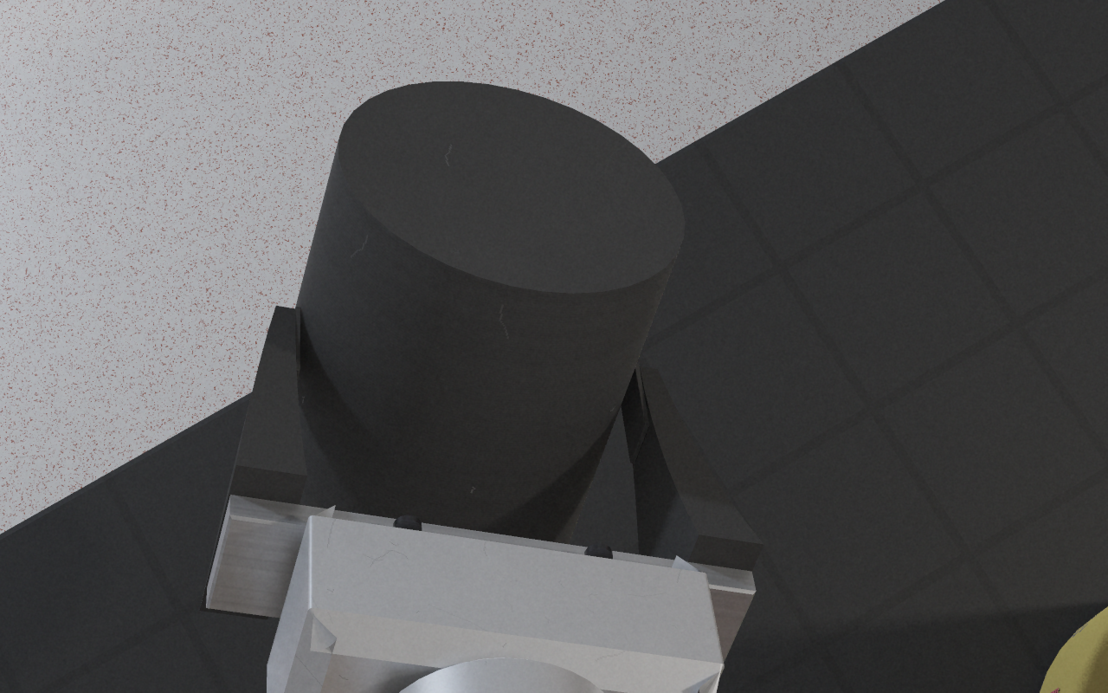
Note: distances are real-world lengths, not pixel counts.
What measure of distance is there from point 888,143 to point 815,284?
44mm

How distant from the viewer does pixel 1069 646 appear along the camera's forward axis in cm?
54.8

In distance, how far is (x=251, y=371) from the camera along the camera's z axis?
1.33 m

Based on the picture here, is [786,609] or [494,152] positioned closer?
[494,152]

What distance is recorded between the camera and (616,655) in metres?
0.37

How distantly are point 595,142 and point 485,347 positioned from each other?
0.06 meters

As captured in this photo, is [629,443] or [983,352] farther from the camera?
[983,352]

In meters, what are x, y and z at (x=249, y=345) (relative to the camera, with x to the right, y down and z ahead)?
(-0.178, -0.001, 1.333)

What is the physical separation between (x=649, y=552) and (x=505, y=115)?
0.09 m

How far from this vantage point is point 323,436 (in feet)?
1.44

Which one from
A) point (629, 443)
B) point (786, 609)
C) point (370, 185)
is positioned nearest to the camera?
point (370, 185)

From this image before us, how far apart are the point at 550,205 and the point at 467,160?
0.02m

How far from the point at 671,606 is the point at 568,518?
0.259 feet

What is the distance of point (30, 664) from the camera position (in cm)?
57.0

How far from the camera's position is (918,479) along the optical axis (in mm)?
581

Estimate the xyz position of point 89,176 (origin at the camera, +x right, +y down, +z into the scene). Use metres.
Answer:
(-0.278, -0.102, 1.363)

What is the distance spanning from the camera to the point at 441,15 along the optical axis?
4.558 feet

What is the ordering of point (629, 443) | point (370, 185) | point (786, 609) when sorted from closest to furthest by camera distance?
point (370, 185) < point (629, 443) < point (786, 609)

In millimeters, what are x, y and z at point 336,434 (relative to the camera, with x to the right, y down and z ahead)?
(-42, 17, 436)

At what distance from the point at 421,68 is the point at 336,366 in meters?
0.97

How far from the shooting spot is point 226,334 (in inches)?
52.54

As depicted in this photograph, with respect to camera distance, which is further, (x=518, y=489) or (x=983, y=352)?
(x=983, y=352)

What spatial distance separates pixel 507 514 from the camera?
0.44m
